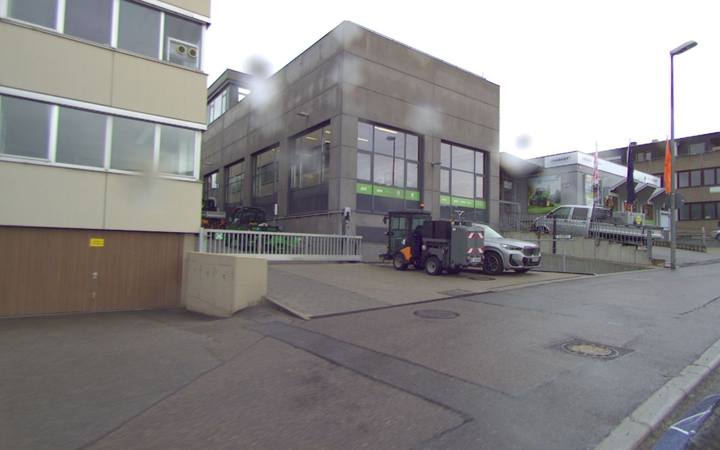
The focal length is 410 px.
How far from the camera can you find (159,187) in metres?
11.8

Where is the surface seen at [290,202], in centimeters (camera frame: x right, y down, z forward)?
(-326, -103, 1920)

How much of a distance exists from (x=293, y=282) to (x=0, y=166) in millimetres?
7460

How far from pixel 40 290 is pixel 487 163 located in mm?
18735

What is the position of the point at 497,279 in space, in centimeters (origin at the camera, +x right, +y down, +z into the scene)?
(381, 144, 1150)

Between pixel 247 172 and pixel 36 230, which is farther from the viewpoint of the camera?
pixel 247 172

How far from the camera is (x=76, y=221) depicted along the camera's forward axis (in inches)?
416

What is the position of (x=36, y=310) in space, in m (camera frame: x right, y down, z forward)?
(-8.04, 2.05, 10.13)

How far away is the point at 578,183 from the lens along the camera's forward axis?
28180 millimetres

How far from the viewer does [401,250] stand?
13.7 meters

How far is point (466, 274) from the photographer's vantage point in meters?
12.6

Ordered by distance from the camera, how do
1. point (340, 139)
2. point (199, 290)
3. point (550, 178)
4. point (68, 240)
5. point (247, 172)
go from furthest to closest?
point (550, 178)
point (247, 172)
point (340, 139)
point (68, 240)
point (199, 290)

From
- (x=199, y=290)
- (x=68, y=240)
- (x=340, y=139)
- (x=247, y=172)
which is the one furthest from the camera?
(x=247, y=172)

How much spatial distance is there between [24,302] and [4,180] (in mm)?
2871

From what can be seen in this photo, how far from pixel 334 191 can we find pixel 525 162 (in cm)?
1883

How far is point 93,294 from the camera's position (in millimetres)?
10798

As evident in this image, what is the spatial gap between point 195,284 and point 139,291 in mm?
2520

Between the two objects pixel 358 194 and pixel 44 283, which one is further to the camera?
pixel 358 194

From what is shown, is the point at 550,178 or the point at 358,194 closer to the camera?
the point at 358,194

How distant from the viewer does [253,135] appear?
74.4 feet

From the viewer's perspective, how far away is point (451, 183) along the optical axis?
64.0 feet

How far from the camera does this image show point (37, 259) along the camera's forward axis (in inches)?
400

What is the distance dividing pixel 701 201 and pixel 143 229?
4998 cm
